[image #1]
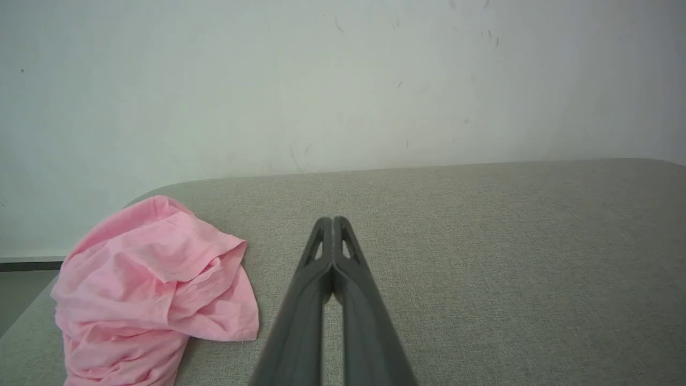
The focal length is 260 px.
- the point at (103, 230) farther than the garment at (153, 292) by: 7.0 centimeters.
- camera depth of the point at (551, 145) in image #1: 61.5 centimeters.
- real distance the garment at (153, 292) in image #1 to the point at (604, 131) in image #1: 88.5 centimeters.
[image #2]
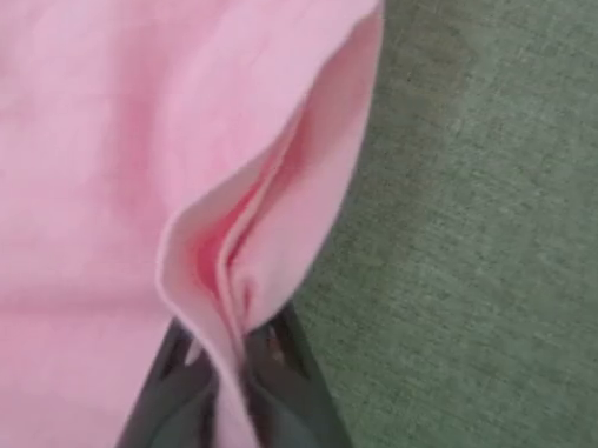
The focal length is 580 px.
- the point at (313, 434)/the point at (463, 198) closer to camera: The point at (313, 434).
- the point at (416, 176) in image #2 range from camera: 13.0 centimeters.
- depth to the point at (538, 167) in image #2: 13.3 centimeters.
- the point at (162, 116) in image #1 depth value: 56.1 centimeters.
